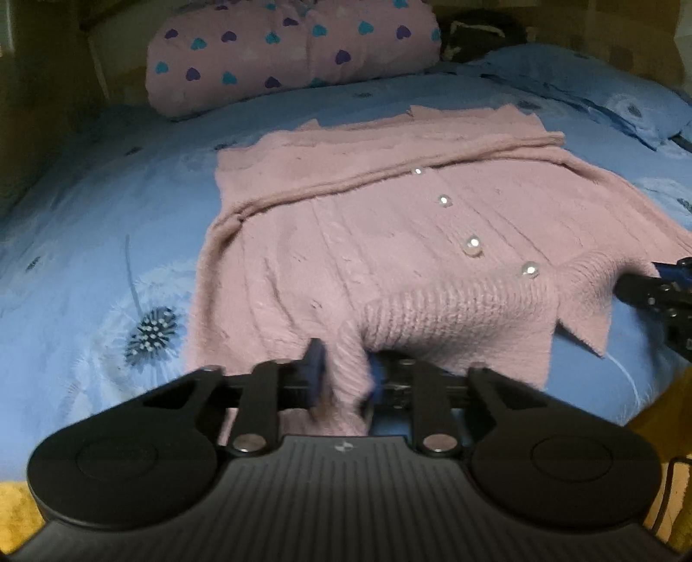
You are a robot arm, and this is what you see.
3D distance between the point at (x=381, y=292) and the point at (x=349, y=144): 216 mm
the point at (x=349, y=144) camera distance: 341 mm
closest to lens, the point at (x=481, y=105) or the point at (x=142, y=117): the point at (x=481, y=105)
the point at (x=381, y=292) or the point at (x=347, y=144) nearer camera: the point at (x=381, y=292)
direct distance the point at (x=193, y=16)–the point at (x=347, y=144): 805 mm
